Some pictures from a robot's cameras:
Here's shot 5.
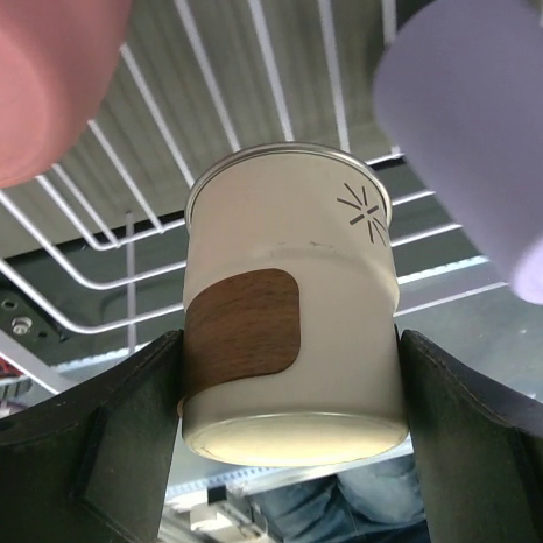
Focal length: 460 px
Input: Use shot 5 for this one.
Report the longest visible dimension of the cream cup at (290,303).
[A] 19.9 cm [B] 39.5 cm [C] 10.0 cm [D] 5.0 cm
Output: C
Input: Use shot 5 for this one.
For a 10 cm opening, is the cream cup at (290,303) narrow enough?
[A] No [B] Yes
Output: B
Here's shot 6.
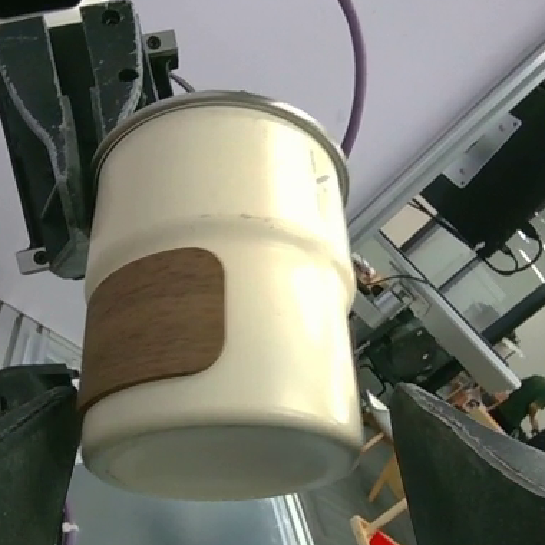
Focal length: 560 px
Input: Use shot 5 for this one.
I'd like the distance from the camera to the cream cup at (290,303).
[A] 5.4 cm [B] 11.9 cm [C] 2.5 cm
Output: B
